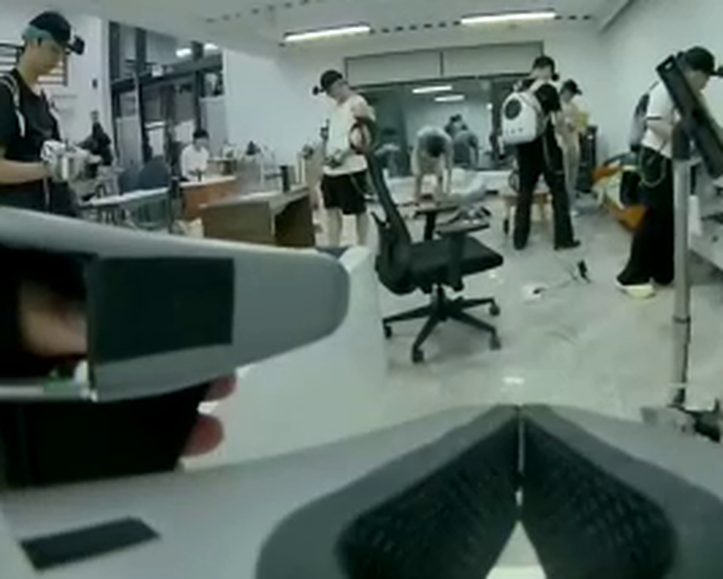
What distance is point x=308, y=123 from the camera at, in meters?
Maybe 5.04 metres.
Point x=430, y=42 and point x=392, y=267: distance, in meters?
approx 3.69 metres
How far is point x=487, y=33 away from point x=308, y=123, in meters?
roughly 2.46 metres
Check whether the distance from the camera to point x=487, y=33 exceeds 9.1 metres. Return a boolean.
False
is point x=357, y=39 further away than 10 metres from cam
Return a boolean.
False
Identify whichever of point x=319, y=352 and point x=496, y=12 lies farther from the camera.
point x=496, y=12
How far back from the lens is point x=430, y=42, in meters?
4.27 metres or so.
